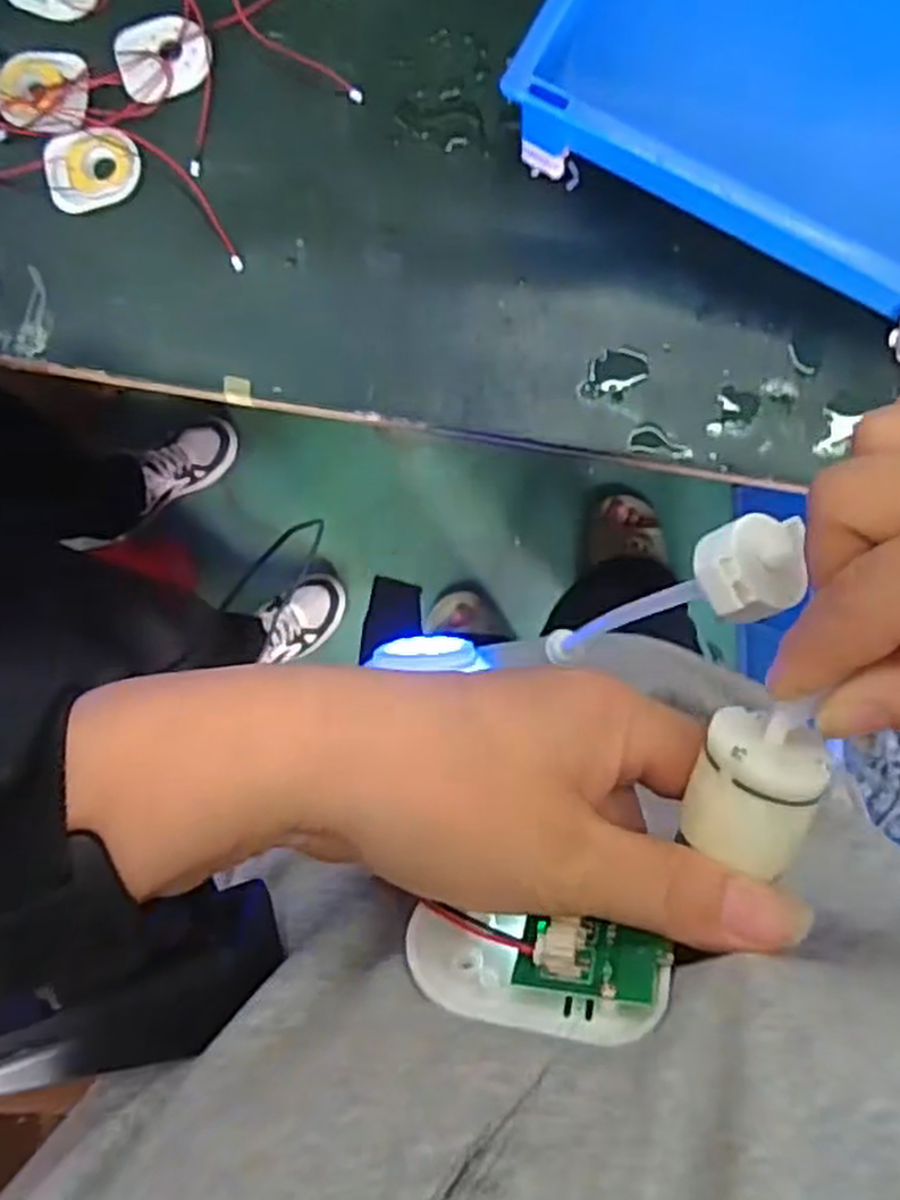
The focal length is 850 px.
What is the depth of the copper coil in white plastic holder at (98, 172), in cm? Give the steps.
Endpoints: (43, 172), (142, 172)
Actual span ≈ 6.2 cm
Span in pixels = 142 - 43 = 99 px
Depth = focal length · actual span / span in pixels = 850 · 6.2 / 99 = 53.2 cm
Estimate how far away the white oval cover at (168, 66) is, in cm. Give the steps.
Endpoints: (114, 59), (212, 59)
Actual span ≈ 6.1 cm
Span in pixels = 212 - 114 = 98 px
Depth = focal length · actual span / span in pixels = 850 · 6.1 / 98 = 52.9 cm
